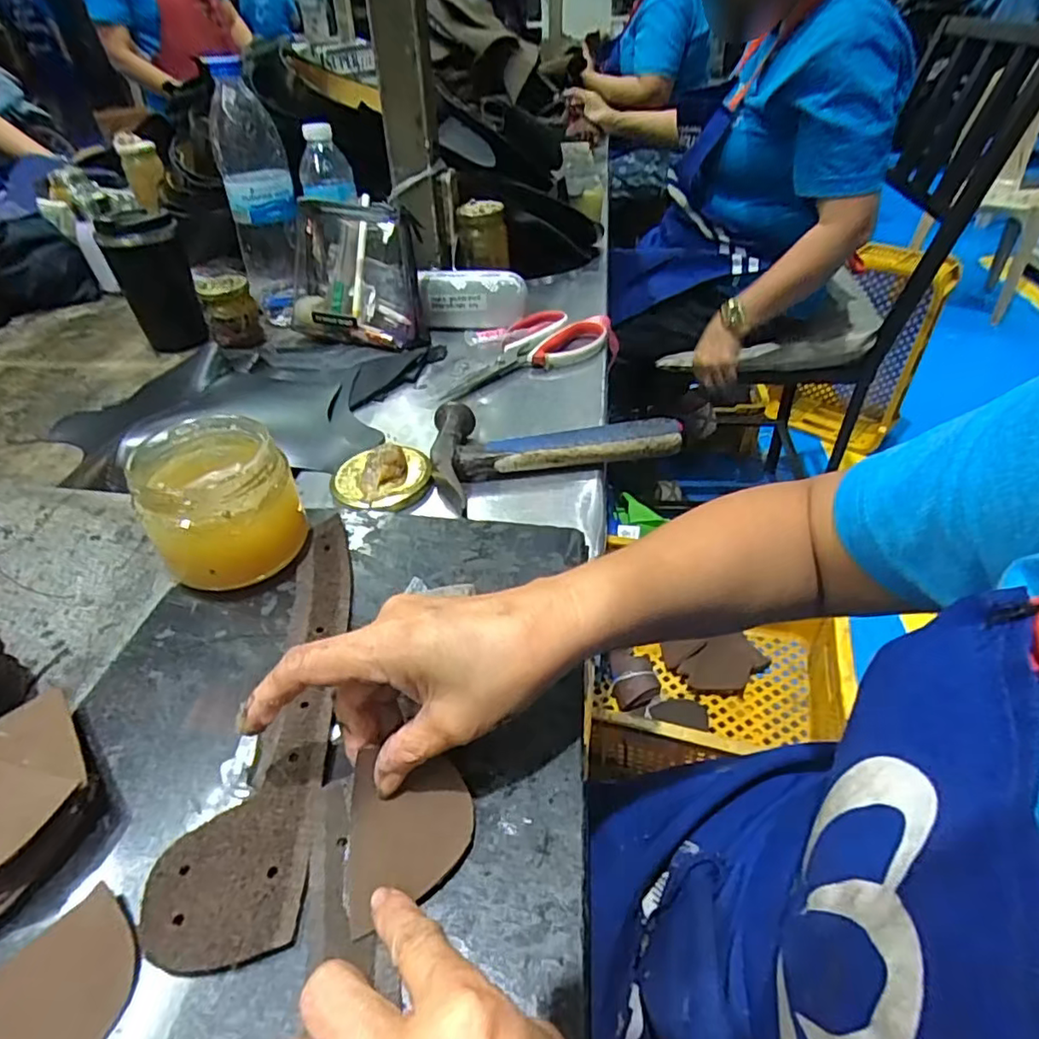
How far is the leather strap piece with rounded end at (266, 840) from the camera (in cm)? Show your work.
Edge pixels: (323, 522), (218, 973)
Real size parallel to the image plane: about 23.7 cm
Size in the image = sqrt((323 - 218)^2 + (973 - 522)^2) = 463 px
Focal length: about 610 px
Distance from the camera = focal length * real size / size in the image = 610 * 23.7 / 463 = 31.2 cm
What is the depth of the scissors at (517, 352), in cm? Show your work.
Edge pixels: (439, 399), (616, 343)
Real size parallel to the image plane: about 20.1 cm
Size in the image = sqrt((616 - 439)^2 + (399 - 343)^2) = 186 px
Distance from the camera = focal length * real size / size in the image = 610 * 20.1 / 186 = 65.9 cm
